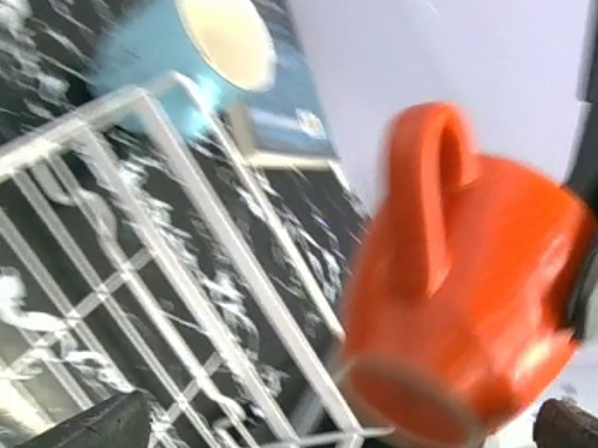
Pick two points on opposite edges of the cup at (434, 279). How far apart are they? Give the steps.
Actual size ≈ 4.9 cm
Opposite edges: (356, 257), (566, 318)
Size in pixels = sqrt((566 - 356)^2 + (318 - 257)^2) = 219 px
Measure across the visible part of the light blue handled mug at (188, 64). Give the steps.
Actual size ≈ 8.6 cm
Opposite edges: (137, 6), (225, 106)
Size in pixels = sqrt((225 - 137)^2 + (106 - 6)^2) = 133 px
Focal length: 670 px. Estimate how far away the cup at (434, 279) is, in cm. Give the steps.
Distance = focal length * actual size / size in pixels = 670 * 4.9 / 219 = 15.0 cm
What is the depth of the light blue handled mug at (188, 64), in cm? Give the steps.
Distance = focal length * actual size / size in pixels = 670 * 8.6 / 133 = 43.3 cm
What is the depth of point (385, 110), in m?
0.757
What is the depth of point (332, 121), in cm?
78.3
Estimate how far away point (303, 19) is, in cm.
72.2
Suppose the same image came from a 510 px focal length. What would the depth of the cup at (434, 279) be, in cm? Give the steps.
Distance = focal length * actual size / size in pixels = 510 * 4.9 / 219 = 11.4 cm
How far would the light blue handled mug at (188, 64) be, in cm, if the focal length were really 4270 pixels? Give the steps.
Distance = focal length * actual size / size in pixels = 4270 * 8.6 / 133 = 276.1 cm
